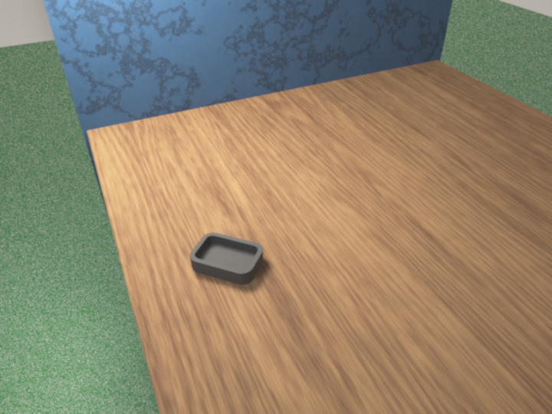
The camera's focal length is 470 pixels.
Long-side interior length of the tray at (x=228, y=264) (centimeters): 9.6 cm
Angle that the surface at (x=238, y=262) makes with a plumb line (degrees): 90 deg
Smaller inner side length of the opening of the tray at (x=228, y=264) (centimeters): 6.0 cm
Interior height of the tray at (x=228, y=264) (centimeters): 1.8 cm
